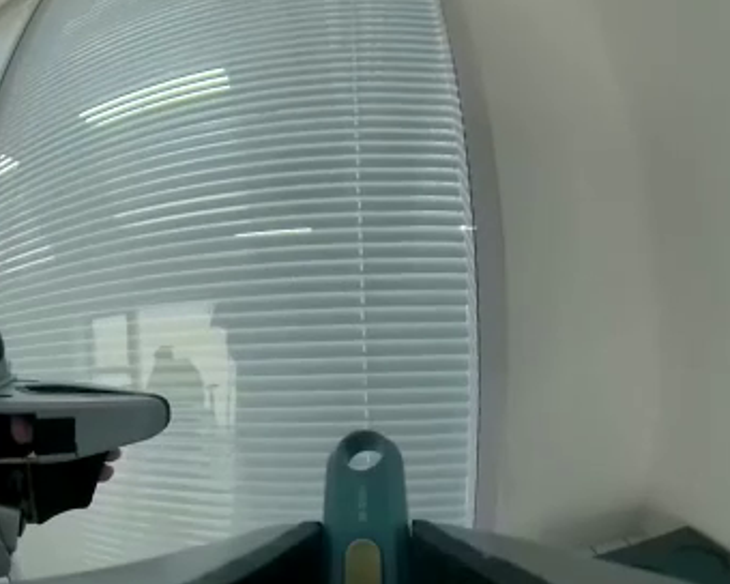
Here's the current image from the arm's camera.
depth check: the spot at x=129, y=406 beyond the spot at x=101, y=376?
Answer: No.
Of the spot at x=537, y=323 and the spot at x=318, y=237, which lies nearer to the camera? Answer in a sentence.
Answer: Of the spot at x=537, y=323 and the spot at x=318, y=237, the camera is closer to the spot at x=537, y=323.
How far into the scene is the spot at x=228, y=247, counting from the camera? Answer in a sentence.
Answer: The camera sees the spot at x=228, y=247 at a depth of 0.458 metres.
What's the distance between the spot at x=228, y=247 and the spot at x=318, y=237? Answer in a sentence.
Answer: The vector from the spot at x=228, y=247 to the spot at x=318, y=237 has a length of 0.132 metres.
i need the depth for the spot at x=580, y=117
Answer in a sentence.
Answer: Looking through the camera, the spot at x=580, y=117 is about 0.442 metres away.
